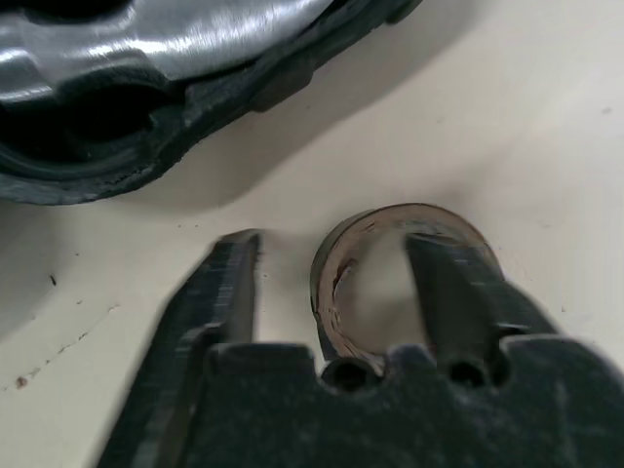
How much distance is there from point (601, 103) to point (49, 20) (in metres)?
0.15

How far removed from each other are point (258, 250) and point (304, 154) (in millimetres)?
31

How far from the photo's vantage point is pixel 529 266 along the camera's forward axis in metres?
0.12

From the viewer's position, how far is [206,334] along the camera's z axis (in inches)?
2.57

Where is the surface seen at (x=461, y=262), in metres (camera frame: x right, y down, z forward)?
(0.036, 0.007, 0.088)

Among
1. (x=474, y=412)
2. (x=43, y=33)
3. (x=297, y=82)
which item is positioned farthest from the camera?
(x=297, y=82)

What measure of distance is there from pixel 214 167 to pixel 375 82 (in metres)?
0.05

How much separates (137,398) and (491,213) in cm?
10.5

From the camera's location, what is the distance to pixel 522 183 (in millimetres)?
118

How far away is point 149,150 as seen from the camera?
3.40 inches

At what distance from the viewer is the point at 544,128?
11.8cm

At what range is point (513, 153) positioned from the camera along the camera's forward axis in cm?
11.7

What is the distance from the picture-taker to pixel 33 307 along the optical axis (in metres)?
0.11

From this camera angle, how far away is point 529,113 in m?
0.12

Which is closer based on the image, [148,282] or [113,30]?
[113,30]

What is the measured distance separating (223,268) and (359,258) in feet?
0.16

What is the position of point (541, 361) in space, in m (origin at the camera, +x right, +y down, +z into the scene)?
(0.036, 0.020, 0.059)

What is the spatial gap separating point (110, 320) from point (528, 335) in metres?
0.10

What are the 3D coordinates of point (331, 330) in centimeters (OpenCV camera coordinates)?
(0.7, 2.9, 11.1)

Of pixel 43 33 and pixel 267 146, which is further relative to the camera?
pixel 267 146

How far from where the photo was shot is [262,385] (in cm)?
5.5

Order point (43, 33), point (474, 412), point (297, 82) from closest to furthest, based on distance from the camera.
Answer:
1. point (474, 412)
2. point (43, 33)
3. point (297, 82)
